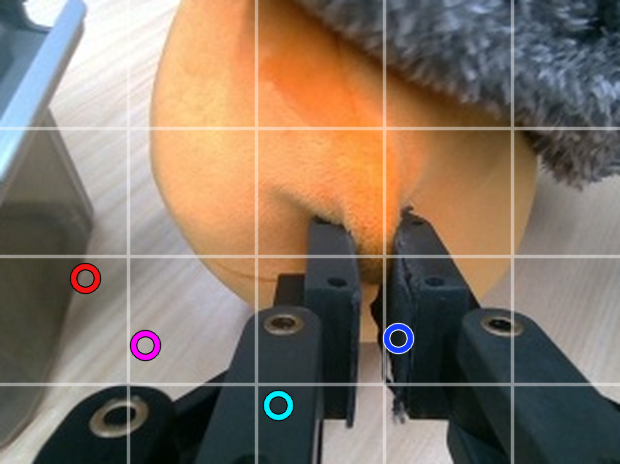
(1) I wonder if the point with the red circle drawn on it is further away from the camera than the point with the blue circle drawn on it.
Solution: Yep
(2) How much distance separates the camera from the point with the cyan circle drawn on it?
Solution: 0.056 m
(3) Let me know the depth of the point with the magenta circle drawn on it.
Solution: 0.194 m
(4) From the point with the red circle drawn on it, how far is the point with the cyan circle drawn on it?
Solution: 0.186 m
